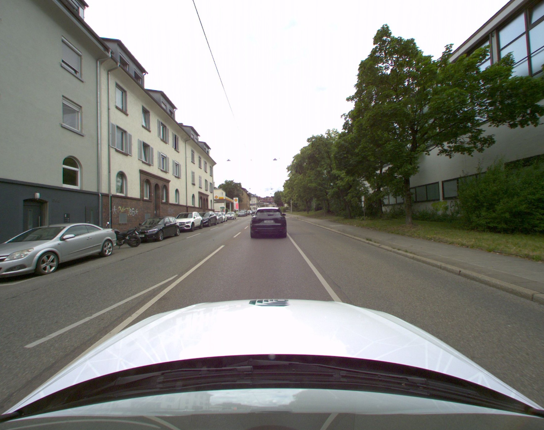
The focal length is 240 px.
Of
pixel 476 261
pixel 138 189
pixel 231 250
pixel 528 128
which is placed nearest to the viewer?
pixel 476 261

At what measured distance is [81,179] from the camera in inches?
526

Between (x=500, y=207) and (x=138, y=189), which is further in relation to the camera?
(x=138, y=189)

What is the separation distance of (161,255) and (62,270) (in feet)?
9.26

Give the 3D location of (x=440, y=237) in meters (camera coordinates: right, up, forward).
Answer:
(6.46, -0.87, 9.52)

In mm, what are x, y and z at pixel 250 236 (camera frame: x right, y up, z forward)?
(-1266, -1168, 13423)

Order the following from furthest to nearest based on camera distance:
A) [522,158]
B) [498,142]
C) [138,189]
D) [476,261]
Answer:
[138,189] > [498,142] > [522,158] > [476,261]

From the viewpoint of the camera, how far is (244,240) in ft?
39.0

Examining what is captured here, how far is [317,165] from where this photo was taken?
76.0ft

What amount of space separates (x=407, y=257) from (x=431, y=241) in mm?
2820

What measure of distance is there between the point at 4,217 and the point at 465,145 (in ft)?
75.1

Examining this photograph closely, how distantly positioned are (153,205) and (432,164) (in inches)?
917

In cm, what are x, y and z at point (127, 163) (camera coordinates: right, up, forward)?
(-1099, 385, 1780)

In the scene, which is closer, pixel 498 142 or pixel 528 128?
pixel 528 128

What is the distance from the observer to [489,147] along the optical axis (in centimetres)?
1374

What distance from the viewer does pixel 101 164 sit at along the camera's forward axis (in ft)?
49.1

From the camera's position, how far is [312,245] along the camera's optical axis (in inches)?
405

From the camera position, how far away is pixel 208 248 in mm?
10013

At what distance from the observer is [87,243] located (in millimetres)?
8288

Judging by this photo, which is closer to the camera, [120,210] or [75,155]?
[75,155]

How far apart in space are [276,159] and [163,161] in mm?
13639

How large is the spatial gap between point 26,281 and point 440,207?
2198cm

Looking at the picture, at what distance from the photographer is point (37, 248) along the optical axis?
21.2 feet
